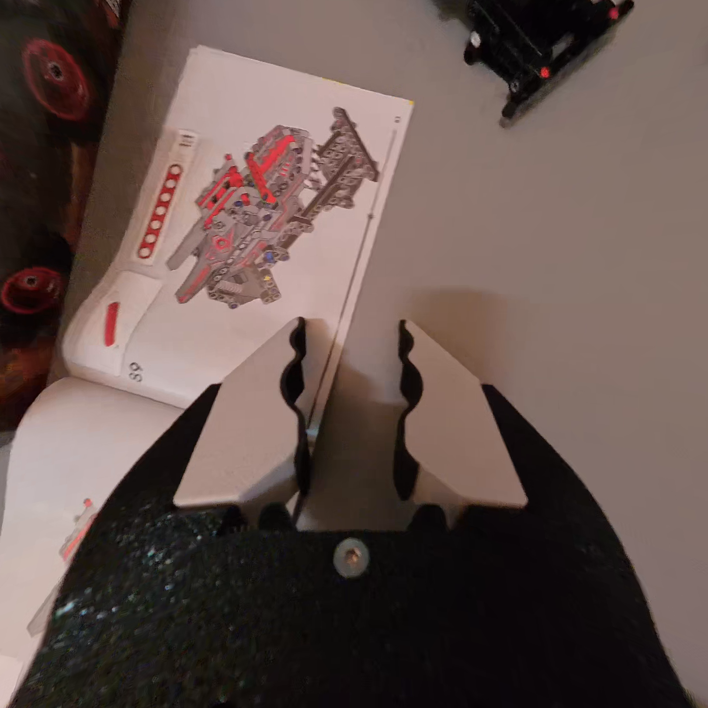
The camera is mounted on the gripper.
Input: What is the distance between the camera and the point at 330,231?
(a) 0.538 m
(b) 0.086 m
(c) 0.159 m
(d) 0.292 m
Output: c
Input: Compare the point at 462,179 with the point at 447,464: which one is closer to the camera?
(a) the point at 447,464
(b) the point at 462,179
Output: a
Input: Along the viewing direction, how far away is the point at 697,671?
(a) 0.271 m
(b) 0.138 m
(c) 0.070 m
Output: b
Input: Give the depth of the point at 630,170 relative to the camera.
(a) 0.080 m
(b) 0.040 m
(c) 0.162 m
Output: c
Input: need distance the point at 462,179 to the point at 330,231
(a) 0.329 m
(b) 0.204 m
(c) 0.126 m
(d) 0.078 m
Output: d
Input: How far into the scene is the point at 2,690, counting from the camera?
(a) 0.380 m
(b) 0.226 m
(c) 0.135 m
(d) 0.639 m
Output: c
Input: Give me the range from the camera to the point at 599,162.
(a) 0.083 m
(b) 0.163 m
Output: b
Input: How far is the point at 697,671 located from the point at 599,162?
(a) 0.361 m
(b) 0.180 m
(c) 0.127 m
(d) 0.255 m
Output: d
